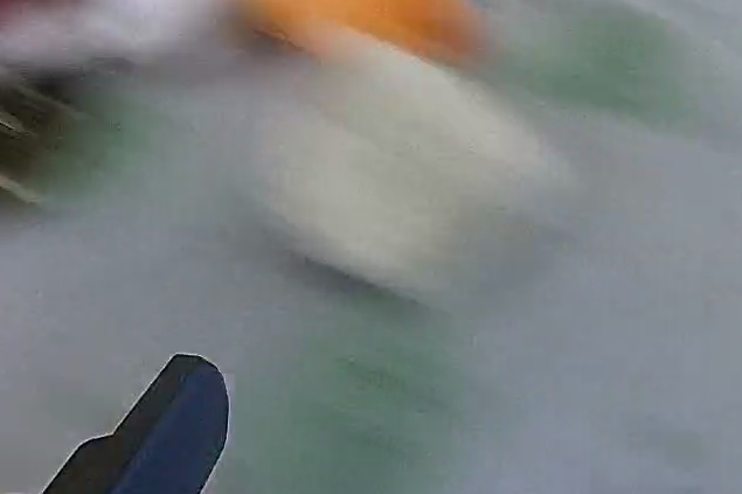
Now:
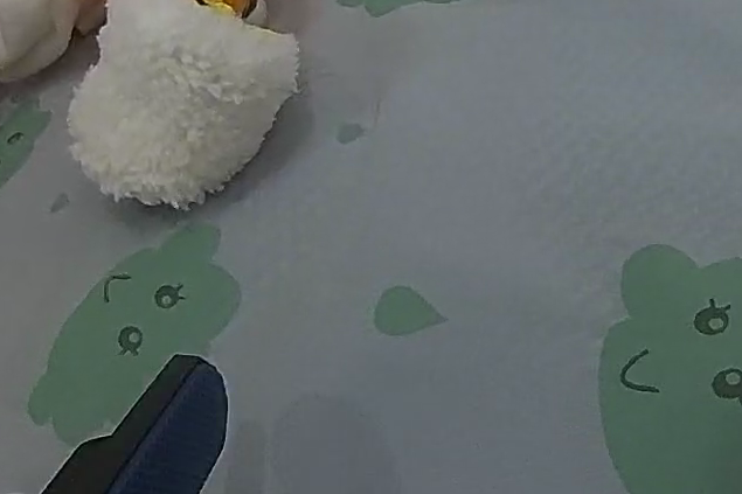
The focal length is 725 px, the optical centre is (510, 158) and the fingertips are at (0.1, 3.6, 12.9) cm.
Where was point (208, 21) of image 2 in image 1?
[452, 102]
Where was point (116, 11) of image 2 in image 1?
[331, 54]
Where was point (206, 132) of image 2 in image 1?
[439, 221]
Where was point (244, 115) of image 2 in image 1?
[484, 213]
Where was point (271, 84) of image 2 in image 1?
[518, 190]
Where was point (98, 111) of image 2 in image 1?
[306, 165]
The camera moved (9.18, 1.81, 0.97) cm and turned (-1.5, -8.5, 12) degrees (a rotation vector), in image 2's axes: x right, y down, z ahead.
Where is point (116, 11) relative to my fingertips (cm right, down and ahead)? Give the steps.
Match in image 1: (331, 54)
Lens distortion: too large to triangulate
Depth: about 17.6 cm
Right of the camera: about -10.9 cm
Down from the camera: about -4.1 cm
Offset = (right, down, depth) - fingertips = (-10.9, -4.1, 17.6) - (0.1, 3.6, 12.9) = (-11.0, -7.7, 4.7) cm
Between the fingers? no
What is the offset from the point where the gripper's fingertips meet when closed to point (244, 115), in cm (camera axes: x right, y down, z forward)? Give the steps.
Match in image 1: (484, 213)
Lens distortion: small
With the camera's turn undone = (484, 213) rotated by (1.5, 8.5, -12) degrees = (601, 187)
Shift in x = 601 - 244 = 357 px
Pixels from centre = 601 - 510 = 91 px
Depth = (focal length * move right - pixels from centre * move ahead) / shift = (725 * 9.18 - 91 * 0.97) / 357 = (6655.5 - 88.27) / 357 = 6567.23 / 357 = 18.4 cm
Right of the camera: about -7.1 cm
Down from the camera: about -1.2 cm
Offset = (right, down, depth) - fingertips = (-7.1, -1.2, 18.4) - (0.1, 3.6, 12.9) = (-7.2, -4.8, 5.5) cm
Between the fingers? no
